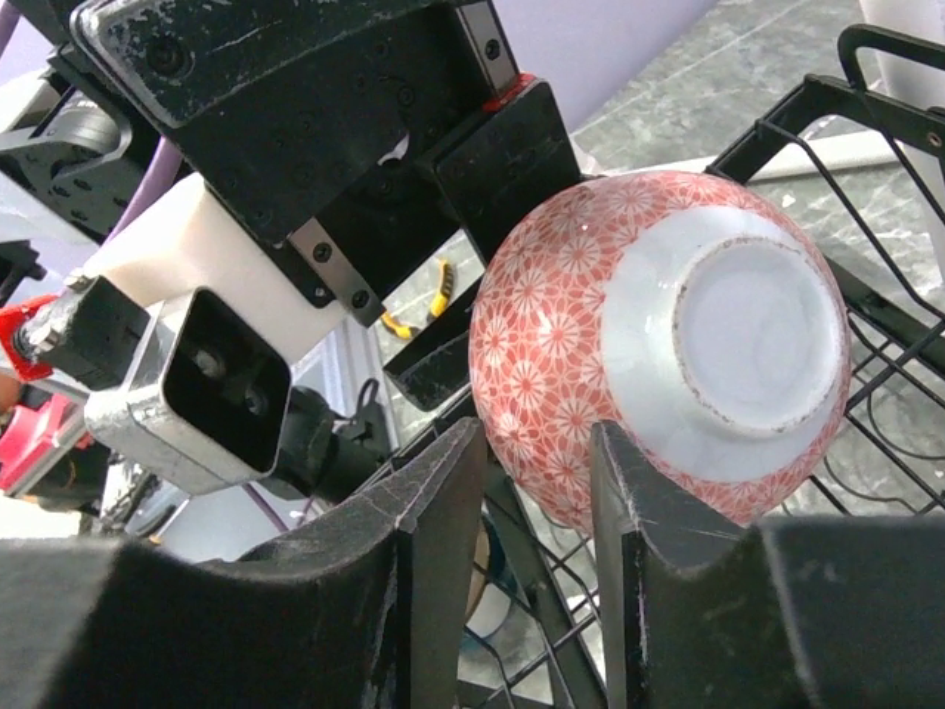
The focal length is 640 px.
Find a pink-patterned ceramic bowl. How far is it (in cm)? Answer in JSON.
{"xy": [662, 313], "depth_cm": 14.8}
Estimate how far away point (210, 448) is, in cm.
15.6
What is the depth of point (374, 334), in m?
0.804
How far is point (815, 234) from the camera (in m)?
0.504
